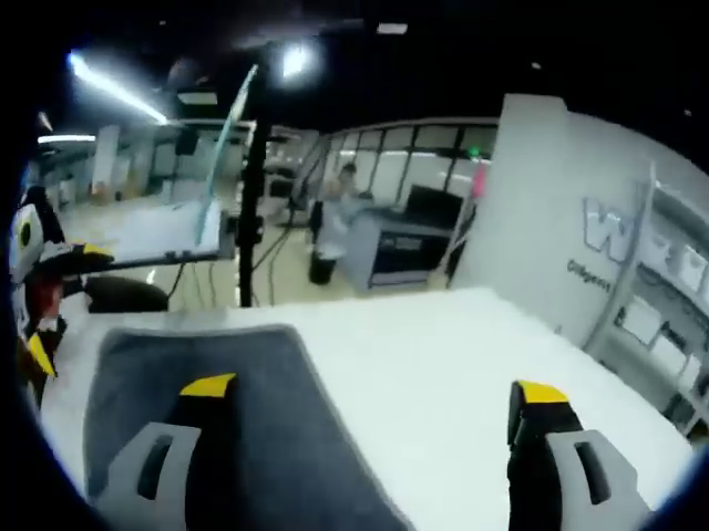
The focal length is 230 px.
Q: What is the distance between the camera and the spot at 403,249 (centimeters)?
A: 211.7 cm from the camera.
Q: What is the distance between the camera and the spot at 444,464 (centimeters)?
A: 19.4 cm from the camera.
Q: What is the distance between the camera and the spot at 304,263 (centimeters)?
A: 248.4 cm from the camera.
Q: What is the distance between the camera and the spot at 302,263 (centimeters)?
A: 248.0 cm from the camera.
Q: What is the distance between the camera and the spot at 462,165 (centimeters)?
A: 297.9 cm from the camera.
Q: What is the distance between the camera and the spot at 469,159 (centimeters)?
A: 288.0 cm from the camera.
